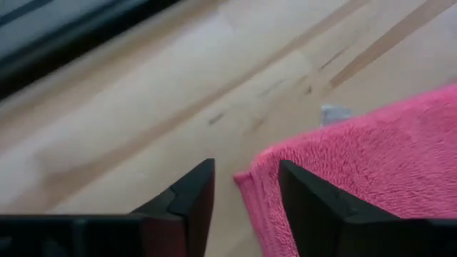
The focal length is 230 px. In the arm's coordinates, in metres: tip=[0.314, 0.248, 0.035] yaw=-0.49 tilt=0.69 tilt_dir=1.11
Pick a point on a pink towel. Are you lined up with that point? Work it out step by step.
Pink towel: pixel (383, 154)
Spot straight below the gripper: (247, 182)
Error right in the image ≈ 0.091 m
Error up in the image ≈ 0.017 m
Image right, in the arm's axes = (cos(yaw), sin(yaw)) = (cos(-0.49), sin(-0.49)) = (0.882, -0.471)
Image up, in the arm's axes = (-sin(yaw), cos(yaw)) = (0.471, 0.882)
Move = error right × image right + error up × image up = 0.091 × (0.882, -0.471) + 0.017 × (0.471, 0.882) = (0.088, -0.028) m
Target = tip + move = (0.314, 0.248) + (0.088, -0.028) = (0.402, 0.220) m
Length of the move = √(0.088² + (-0.028)²) = 0.092 m
Lined up (within 0.02 m)? 0.092 ≥ 0.02, so no
